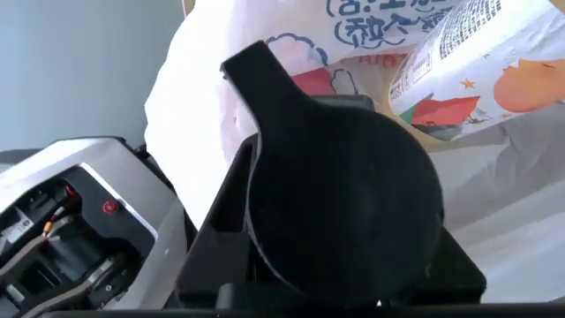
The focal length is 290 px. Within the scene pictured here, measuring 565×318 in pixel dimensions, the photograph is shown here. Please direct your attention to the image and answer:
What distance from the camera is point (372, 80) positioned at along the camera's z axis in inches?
8.32

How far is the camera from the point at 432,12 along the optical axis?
0.605 ft

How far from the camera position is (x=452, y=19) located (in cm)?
13.4

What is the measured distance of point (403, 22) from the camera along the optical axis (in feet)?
0.62

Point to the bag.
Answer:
(199, 97)

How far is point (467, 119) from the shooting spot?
5.75 inches

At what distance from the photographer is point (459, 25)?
0.408 feet

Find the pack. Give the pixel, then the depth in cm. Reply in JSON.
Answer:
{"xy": [308, 84], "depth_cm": 21.0}

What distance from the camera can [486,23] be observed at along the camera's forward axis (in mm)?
108
